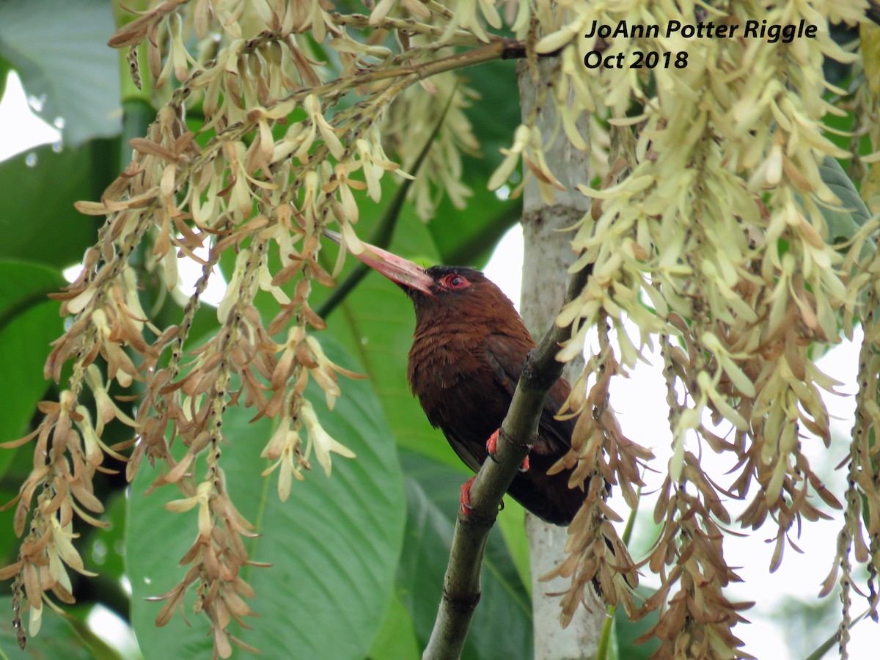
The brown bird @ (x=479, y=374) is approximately 2.0 inches in width.
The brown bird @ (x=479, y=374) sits 24.6 inches from the camera.
